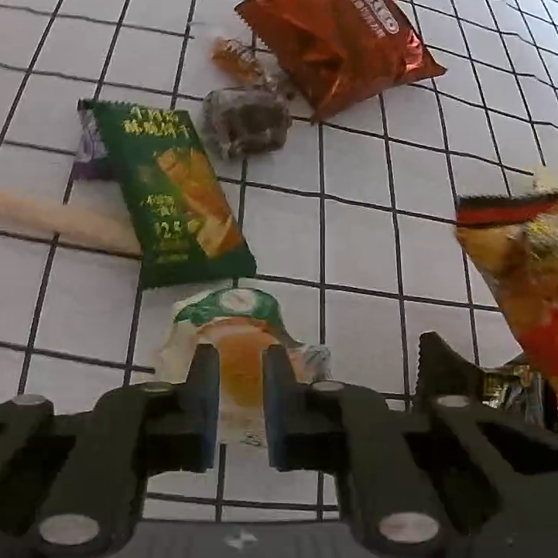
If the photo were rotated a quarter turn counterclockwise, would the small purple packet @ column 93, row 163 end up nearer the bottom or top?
Bottom

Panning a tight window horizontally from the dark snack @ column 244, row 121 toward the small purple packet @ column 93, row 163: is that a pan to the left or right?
Left

